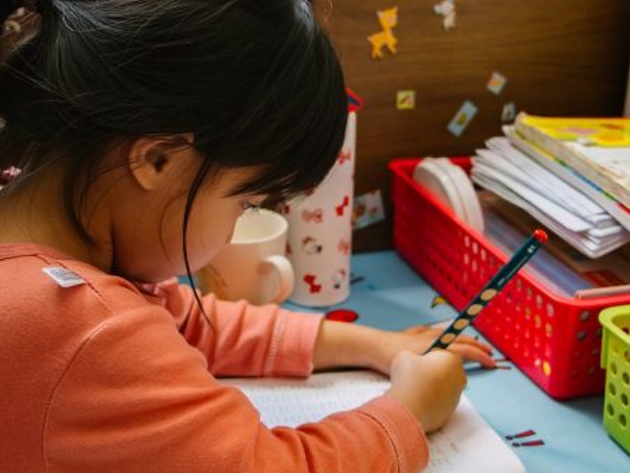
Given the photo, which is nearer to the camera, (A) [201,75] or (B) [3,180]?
(A) [201,75]

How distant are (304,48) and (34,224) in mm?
214

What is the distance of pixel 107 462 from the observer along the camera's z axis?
541mm

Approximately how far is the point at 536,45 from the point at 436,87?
15 cm

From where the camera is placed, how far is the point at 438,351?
0.77 m

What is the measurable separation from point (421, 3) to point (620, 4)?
0.95ft

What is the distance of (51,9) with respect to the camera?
59 cm

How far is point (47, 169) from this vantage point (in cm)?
61

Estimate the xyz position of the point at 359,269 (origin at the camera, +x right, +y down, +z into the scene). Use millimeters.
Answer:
(57, 42, 1141)

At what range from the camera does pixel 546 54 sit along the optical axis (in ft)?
3.88

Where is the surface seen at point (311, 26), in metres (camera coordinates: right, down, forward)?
(0.00, -0.14, 0.60)

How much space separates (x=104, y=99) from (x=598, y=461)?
0.50 m

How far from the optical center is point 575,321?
81cm

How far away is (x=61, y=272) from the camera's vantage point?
57 cm

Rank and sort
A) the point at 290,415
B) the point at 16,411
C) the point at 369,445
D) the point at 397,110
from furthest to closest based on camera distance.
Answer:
1. the point at 397,110
2. the point at 290,415
3. the point at 369,445
4. the point at 16,411

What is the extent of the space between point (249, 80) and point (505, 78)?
686mm

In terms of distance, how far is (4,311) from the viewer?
0.55 m

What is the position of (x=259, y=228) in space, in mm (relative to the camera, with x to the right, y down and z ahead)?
(-63, -9, 1018)

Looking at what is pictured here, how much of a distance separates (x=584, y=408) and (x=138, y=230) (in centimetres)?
46

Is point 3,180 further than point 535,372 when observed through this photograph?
No

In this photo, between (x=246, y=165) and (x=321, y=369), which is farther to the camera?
(x=321, y=369)

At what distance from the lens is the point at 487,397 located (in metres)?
0.84

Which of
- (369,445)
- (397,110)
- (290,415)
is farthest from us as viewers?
(397,110)
